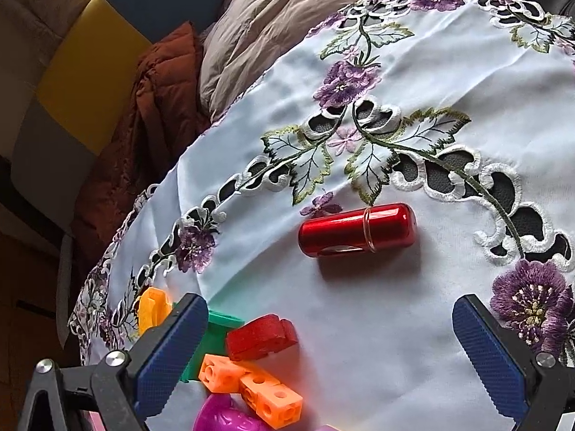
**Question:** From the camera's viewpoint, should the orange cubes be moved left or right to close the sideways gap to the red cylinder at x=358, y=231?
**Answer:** Right

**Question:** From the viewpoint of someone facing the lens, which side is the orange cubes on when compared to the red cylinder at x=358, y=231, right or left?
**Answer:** Right

